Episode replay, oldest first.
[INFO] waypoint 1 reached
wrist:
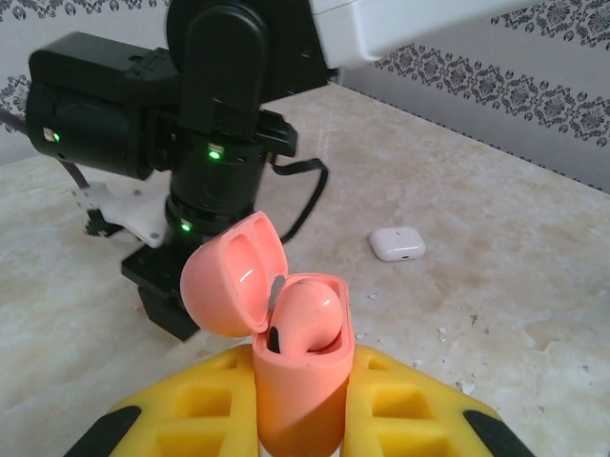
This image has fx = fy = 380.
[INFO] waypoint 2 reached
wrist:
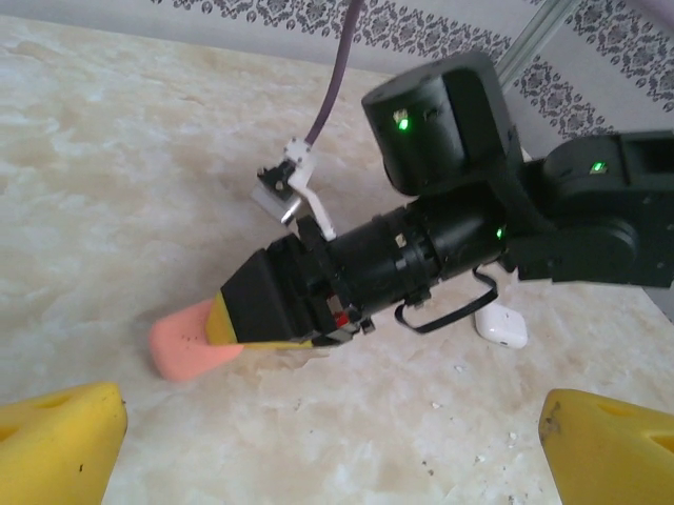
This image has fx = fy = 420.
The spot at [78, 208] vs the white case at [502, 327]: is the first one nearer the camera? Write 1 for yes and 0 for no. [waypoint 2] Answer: 1
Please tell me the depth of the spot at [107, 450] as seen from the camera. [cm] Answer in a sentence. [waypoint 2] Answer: It's roughly 8.4 cm from the lens.
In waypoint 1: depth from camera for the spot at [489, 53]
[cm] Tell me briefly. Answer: Depth: 66.8 cm.
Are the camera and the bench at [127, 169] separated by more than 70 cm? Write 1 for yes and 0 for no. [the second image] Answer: 0
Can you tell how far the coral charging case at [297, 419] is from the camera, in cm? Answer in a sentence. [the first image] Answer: I'd estimate 7.1 cm.
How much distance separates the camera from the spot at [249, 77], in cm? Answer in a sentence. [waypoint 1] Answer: The camera is 15.8 cm from the spot at [249, 77].
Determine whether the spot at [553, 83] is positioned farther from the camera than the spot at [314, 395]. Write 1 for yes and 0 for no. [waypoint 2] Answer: 1
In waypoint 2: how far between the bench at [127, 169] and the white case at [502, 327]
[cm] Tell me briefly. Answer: 39.2 cm or so.
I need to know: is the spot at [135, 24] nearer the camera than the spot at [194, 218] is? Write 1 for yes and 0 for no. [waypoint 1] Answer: 0
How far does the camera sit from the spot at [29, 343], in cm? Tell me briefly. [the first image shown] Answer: Estimated at 31.8 cm.
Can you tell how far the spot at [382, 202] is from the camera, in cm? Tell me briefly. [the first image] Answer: About 51.0 cm from the camera.
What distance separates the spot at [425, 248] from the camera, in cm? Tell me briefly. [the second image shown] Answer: 24.9 cm from the camera.
